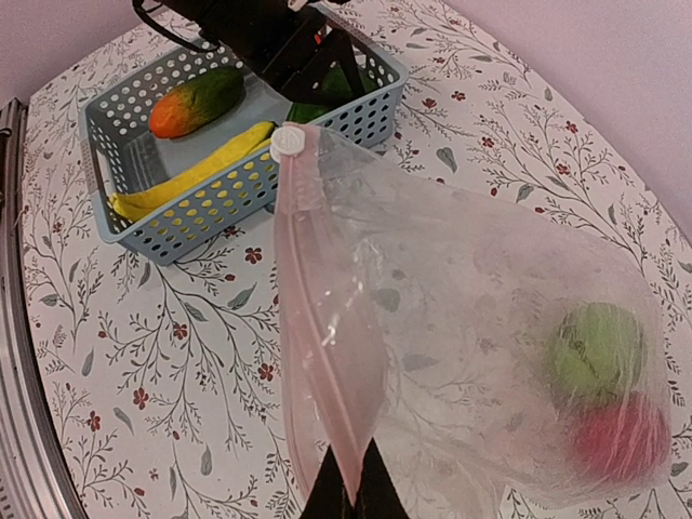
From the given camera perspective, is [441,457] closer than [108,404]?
Yes

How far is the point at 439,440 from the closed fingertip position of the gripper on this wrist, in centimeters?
18.8

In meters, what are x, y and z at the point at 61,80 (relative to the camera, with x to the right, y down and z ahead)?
(-0.526, -0.324, 0.479)

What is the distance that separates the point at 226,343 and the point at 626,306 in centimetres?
35.4

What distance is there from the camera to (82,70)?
1.574 feet

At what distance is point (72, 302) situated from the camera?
313mm

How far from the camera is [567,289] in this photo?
0.279 m

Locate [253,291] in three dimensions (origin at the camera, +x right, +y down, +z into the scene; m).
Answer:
(-0.081, 0.030, 0.311)

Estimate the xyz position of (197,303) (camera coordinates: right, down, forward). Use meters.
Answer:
(-0.134, 0.041, 0.309)

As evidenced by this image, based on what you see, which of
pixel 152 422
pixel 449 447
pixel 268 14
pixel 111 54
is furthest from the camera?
pixel 111 54

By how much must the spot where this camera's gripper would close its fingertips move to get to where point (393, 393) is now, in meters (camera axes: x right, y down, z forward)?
(0.033, 0.050, 0.170)

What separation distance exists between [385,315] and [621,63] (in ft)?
1.284

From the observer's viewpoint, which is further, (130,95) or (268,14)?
(130,95)

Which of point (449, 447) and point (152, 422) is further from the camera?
point (152, 422)

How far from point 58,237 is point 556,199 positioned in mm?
559

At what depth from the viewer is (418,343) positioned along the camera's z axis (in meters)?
0.274

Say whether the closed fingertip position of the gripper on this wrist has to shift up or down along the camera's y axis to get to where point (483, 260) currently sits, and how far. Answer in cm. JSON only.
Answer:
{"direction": "up", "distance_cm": 5.0}

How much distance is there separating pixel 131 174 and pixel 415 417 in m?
0.380

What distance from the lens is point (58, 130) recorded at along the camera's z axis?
0.421 m

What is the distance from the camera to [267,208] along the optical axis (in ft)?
1.122

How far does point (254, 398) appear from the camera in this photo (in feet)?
0.904

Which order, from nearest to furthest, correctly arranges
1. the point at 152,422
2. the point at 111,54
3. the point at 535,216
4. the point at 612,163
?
the point at 152,422 → the point at 535,216 → the point at 612,163 → the point at 111,54

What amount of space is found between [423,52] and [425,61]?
0.020 meters

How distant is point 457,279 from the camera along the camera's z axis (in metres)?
0.293

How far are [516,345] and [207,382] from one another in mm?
255

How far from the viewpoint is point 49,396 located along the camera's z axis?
0.899 ft

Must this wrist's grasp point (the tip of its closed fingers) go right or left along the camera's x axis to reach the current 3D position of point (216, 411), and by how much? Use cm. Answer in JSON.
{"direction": "left", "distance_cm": 10.9}
